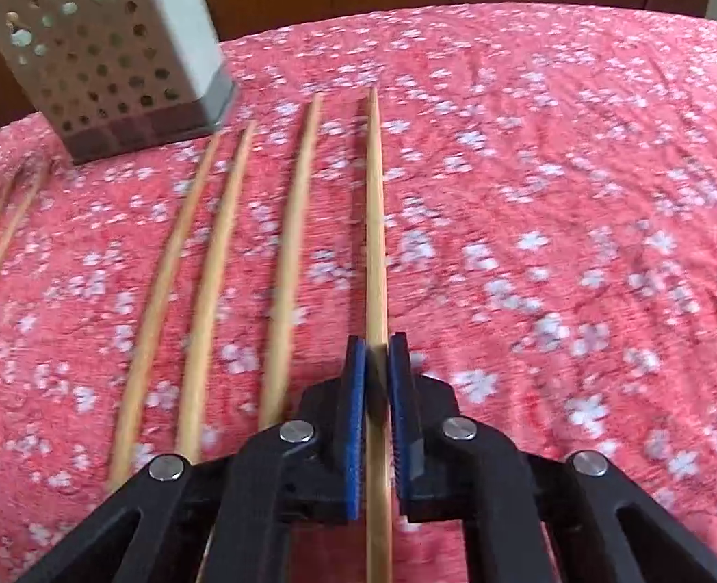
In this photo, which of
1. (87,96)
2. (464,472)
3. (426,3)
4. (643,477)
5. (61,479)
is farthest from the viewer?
(426,3)

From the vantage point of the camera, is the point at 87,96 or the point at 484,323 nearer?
the point at 484,323

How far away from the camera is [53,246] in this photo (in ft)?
0.652

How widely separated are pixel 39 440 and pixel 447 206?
0.203 metres

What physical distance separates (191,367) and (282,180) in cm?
9.7

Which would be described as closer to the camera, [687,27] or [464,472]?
[464,472]

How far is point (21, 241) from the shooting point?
0.211 meters

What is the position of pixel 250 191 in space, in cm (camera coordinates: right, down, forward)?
(-5.1, -4.6, 19.1)

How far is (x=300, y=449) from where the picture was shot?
0.076 meters

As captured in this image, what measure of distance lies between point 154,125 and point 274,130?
0.080 m

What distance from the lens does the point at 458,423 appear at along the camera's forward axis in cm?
8.0

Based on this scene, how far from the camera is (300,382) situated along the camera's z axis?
0.444 feet

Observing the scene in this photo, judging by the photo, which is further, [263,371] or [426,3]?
[426,3]

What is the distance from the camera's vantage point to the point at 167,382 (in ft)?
0.467

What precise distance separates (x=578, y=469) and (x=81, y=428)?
167 millimetres

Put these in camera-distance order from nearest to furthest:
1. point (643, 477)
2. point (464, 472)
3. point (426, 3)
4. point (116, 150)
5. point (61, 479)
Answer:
point (464, 472) → point (643, 477) → point (61, 479) → point (116, 150) → point (426, 3)

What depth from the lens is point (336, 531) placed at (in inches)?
4.25

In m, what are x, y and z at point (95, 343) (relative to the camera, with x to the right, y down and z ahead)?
(-0.114, 0.025, 0.157)

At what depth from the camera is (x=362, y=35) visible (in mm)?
268

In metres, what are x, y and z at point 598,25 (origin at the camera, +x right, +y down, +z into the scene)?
(0.191, -0.206, 0.246)

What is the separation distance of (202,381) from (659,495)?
0.153 m

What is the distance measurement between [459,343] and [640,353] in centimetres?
6.3

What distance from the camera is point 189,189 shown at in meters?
0.201
